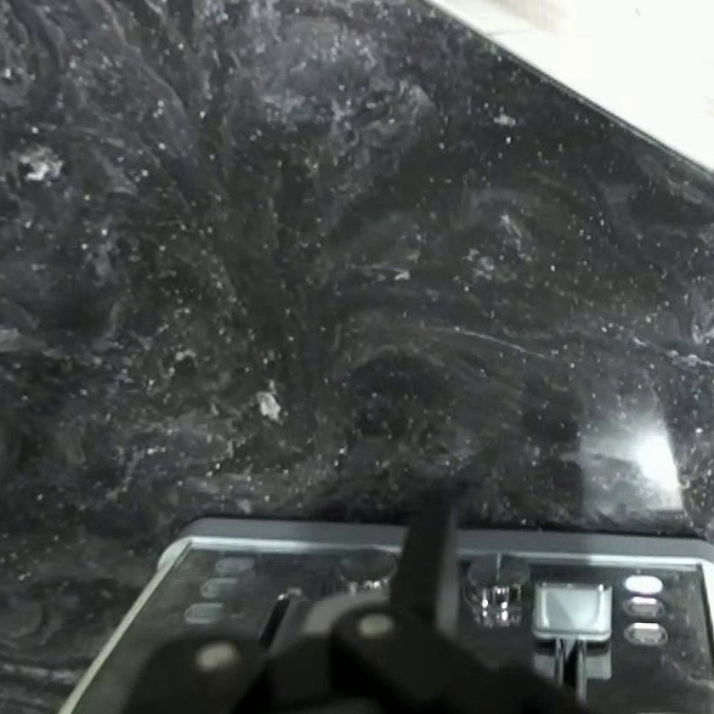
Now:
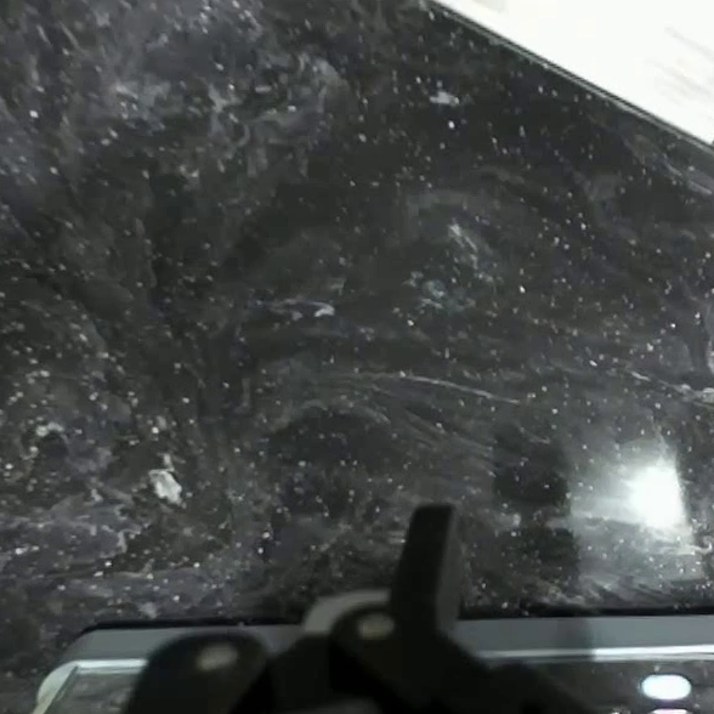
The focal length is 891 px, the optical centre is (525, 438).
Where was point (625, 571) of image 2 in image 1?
[620, 500]
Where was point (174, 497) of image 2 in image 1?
[274, 415]
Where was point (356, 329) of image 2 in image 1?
[425, 291]
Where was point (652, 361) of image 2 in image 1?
[649, 330]
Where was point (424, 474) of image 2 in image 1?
[467, 409]
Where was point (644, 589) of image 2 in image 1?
[634, 516]
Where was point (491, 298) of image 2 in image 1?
[529, 273]
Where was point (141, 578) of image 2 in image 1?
[241, 479]
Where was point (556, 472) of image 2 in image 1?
[570, 415]
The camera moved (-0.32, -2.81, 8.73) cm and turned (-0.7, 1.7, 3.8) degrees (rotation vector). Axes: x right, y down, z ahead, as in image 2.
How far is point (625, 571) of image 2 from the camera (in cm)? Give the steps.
Same point in image 1: (620, 500)
Lens distortion: small
With the camera's turn undone = (620, 500) rotated by (0.7, -1.7, -3.8) degrees = (597, 483)
Shift in y = 483 - 571 = -88 px
Pixels from centre = 483 - 438 = 45 px
Depth = (focal length · move down - pixels from centre · move ahead) / shift = (891 · (-2.81) - 45 · 8.73) / (-88) = (-2503.71 - 392.85) / (-88) = -2896.56 / (-88) = 32.9 cm
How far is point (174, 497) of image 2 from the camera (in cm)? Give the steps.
Same point in image 1: (274, 415)
Lens distortion: small
With the camera's turn undone = (274, 415) rotated by (0.7, -1.7, -3.8) degrees = (244, 422)
Shift in y = 422 - 497 = -75 px
Pixels from centre = 422 - 438 = -16 px
Depth = (focal length · move down - pixels from centre · move ahead) / shift = (891 · (-2.81) - (-16) · 8.73) / (-75) = (-2503.71 - (-139.68)) / (-75) = -2364.03 / (-75) = 31.5 cm
